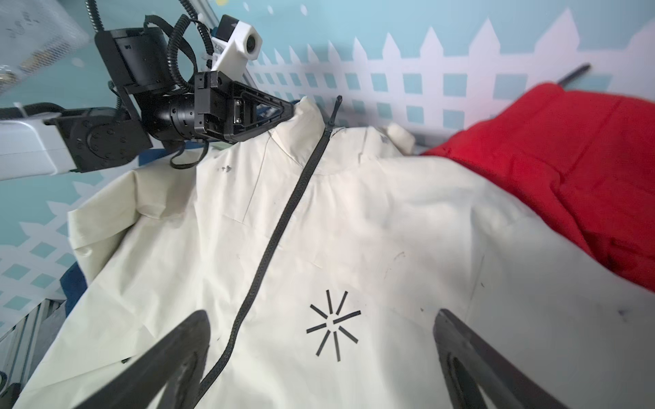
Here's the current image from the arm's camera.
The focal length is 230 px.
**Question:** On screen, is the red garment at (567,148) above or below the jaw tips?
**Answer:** above

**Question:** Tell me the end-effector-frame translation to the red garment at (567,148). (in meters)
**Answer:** right by 0.221 m; up by 0.033 m; forward by 0.144 m

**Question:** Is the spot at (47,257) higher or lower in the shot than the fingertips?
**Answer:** higher

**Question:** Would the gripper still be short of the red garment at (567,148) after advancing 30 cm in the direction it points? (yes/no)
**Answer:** no

